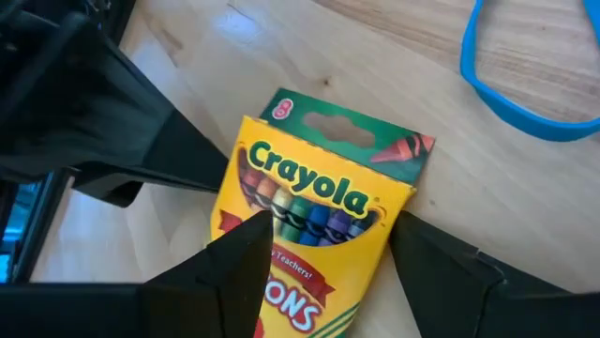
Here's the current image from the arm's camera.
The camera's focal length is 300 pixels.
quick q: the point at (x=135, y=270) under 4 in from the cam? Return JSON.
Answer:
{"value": false}
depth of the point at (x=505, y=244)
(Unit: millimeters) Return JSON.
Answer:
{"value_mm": 75}
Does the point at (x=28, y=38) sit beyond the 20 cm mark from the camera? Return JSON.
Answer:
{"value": false}
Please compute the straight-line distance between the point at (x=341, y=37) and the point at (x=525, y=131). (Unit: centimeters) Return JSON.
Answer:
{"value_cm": 7.2}
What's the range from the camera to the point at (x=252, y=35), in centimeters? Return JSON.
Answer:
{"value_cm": 15.6}
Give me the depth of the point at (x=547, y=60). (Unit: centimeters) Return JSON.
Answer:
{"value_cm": 7.4}
